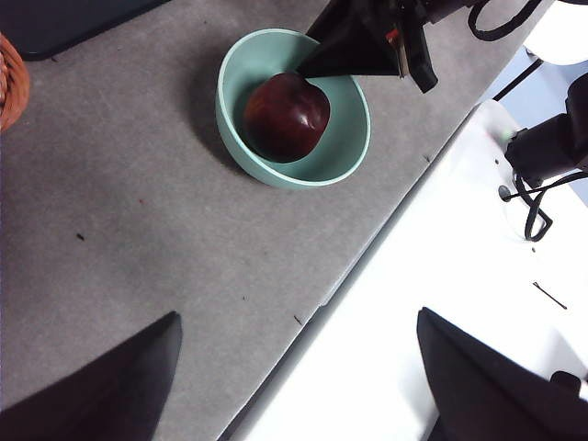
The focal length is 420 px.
Q: Right or left: which direction should I push the wicker basket located at (15, 86) to widen its gap from the photo's centre line?
A: Left
Q: Which side edge of the image is the wicker basket located at (15, 86) close to, right or left?
A: Left
